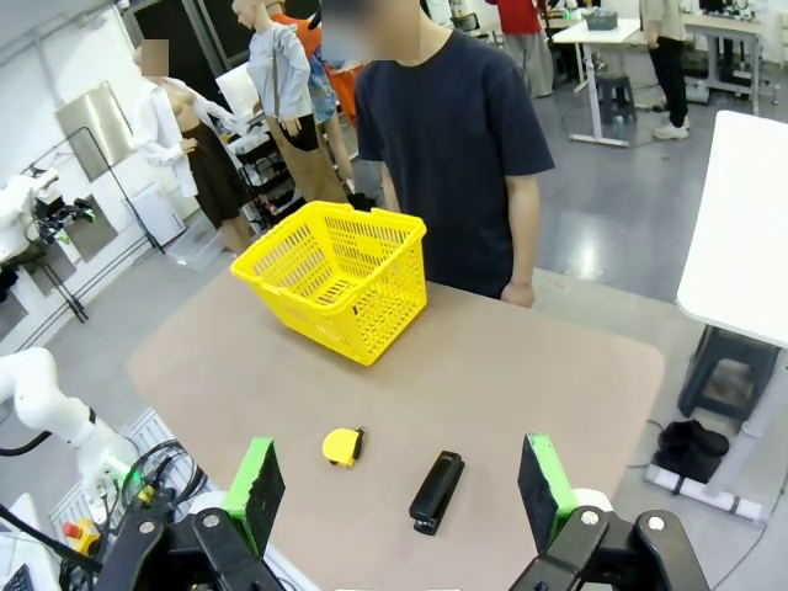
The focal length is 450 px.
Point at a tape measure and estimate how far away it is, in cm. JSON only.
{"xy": [340, 446], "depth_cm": 70.4}
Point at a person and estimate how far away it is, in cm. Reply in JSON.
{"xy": [457, 136], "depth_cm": 75.7}
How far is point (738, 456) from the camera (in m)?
0.84
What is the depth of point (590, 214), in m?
2.34
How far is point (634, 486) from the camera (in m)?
1.20
